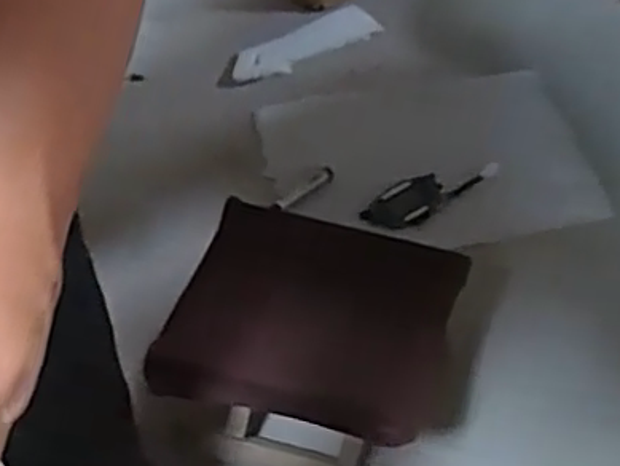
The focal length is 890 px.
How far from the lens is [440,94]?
1.494 meters

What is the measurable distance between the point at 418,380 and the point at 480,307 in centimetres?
30.9

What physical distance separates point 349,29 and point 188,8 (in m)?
0.277

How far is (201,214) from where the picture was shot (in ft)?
4.743

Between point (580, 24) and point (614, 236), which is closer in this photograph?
point (614, 236)

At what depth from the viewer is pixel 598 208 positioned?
50.65 inches

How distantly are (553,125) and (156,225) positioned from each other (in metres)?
0.658

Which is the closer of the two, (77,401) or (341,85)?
(77,401)

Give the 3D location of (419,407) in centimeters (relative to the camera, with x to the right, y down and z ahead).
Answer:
(10.6, 16.8, 84.1)

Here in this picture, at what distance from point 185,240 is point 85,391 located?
2.176 ft

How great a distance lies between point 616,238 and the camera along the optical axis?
48.91 inches

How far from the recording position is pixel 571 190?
4.317 feet

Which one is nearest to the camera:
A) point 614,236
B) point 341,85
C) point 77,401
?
point 77,401

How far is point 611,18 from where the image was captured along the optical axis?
1.595m

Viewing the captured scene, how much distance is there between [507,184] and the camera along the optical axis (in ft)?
4.303

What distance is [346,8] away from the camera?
1601mm

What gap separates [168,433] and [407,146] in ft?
2.126

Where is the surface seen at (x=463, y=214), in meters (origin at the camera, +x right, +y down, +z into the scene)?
(0.220, -0.026, 1.276)

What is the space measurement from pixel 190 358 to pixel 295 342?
106 millimetres

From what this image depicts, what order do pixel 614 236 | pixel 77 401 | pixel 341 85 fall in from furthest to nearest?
pixel 341 85 > pixel 614 236 > pixel 77 401

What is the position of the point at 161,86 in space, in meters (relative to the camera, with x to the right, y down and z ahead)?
(-0.240, -0.235, 1.485)

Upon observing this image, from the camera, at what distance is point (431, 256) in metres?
0.958
